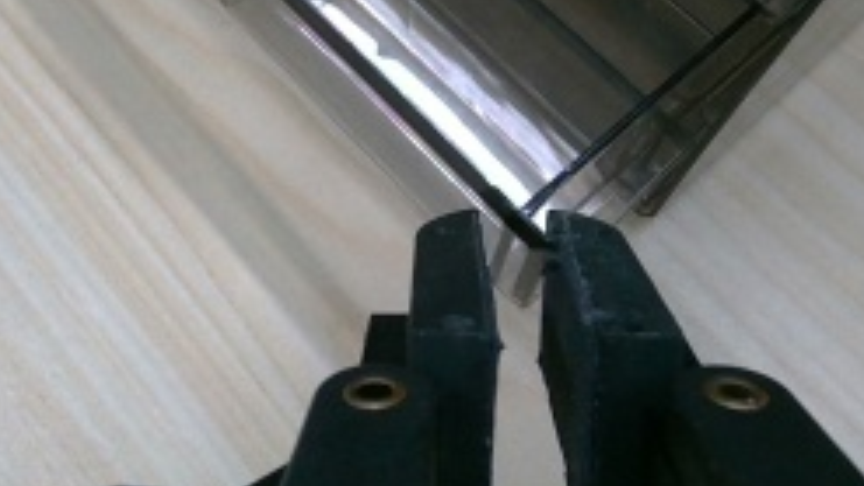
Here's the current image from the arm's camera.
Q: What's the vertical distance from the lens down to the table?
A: The camera is at 0.159 m.
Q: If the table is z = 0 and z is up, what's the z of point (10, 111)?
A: It's 0.000 m up.
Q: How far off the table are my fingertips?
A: The drop is 0.051 m.
